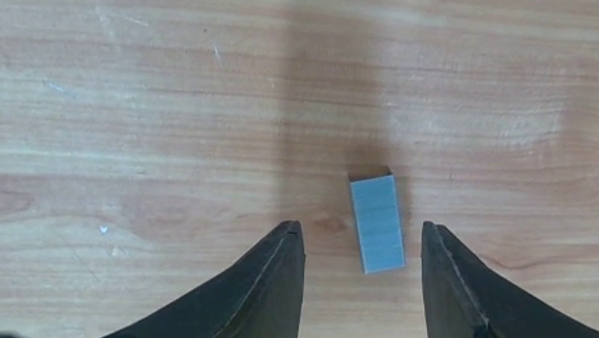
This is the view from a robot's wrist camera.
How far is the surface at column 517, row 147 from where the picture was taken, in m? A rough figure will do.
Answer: It's roughly 0.16 metres from the lens.
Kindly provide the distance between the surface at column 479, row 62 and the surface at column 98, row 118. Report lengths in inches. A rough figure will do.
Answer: The distance is about 4 inches.
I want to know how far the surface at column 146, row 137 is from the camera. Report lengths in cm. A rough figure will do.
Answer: That's 16 centimetres.
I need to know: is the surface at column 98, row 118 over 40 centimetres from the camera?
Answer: No.
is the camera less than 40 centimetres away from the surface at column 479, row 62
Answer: Yes.
